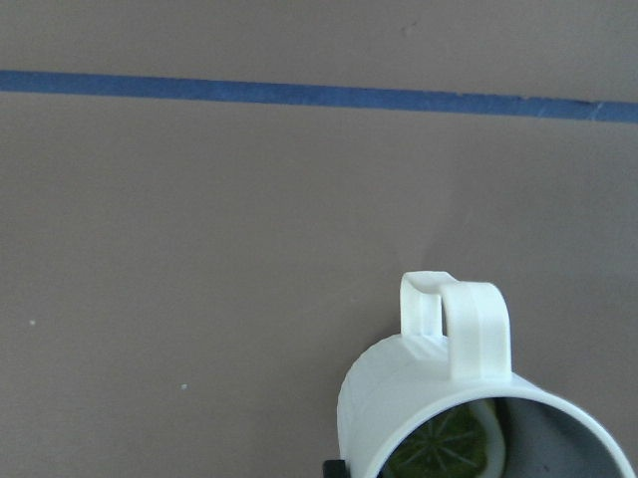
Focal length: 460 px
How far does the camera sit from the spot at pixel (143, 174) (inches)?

8.8 inches, roughly.

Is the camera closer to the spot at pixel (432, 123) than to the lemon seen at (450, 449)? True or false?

false

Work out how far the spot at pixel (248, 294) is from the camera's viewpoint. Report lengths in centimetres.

That's 22.7 centimetres.

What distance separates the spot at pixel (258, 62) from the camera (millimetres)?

Depth: 227 millimetres.

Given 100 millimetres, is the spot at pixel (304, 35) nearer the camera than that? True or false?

false

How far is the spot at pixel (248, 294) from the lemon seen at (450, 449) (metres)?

The distance is about 0.114 metres.

